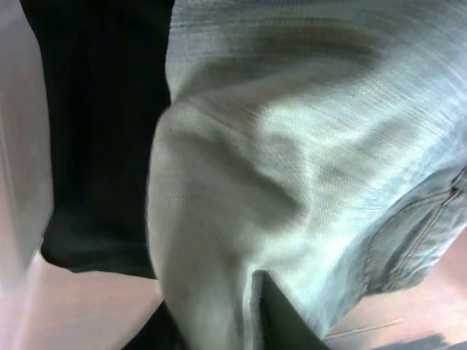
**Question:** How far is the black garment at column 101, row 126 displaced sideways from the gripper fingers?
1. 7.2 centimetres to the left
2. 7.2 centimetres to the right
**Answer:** 1

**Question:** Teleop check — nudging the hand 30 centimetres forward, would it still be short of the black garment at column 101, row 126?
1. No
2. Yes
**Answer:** 1

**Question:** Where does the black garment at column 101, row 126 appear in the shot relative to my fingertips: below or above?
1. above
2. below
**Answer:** 1

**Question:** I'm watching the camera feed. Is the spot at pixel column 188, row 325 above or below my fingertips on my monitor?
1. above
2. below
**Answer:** 2

